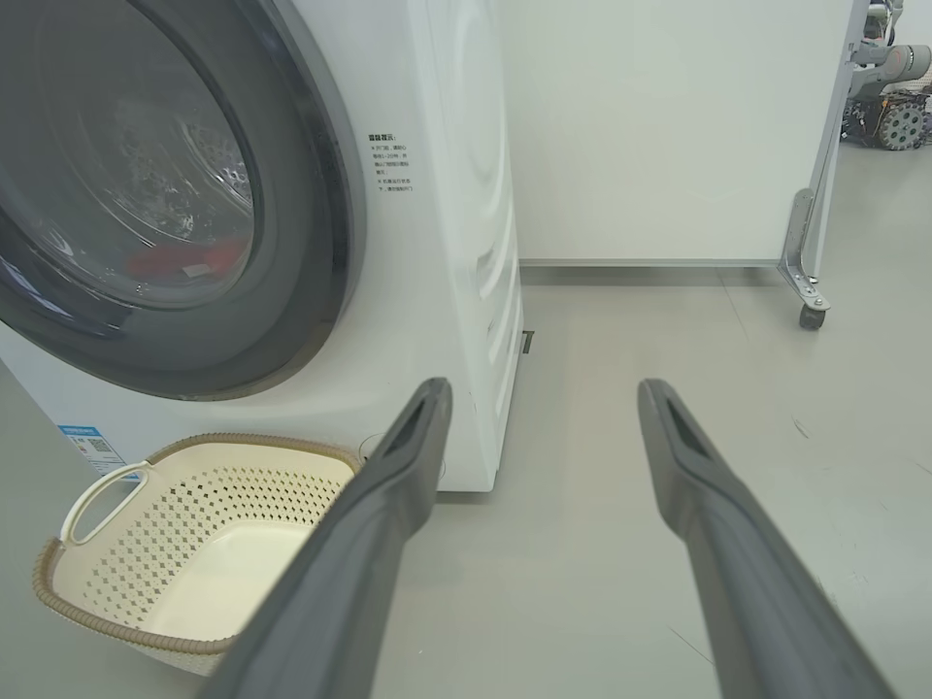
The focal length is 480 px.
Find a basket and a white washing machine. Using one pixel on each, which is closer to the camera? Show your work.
Basket: pixel (161, 581), depth ≈ 54.6 cm
White washing machine: pixel (209, 187), depth ≈ 46.7 cm
Comparison: 46.7 < 54.6
Answer: white washing machine
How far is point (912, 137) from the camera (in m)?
2.007
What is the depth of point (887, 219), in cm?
138.8
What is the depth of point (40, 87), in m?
0.426
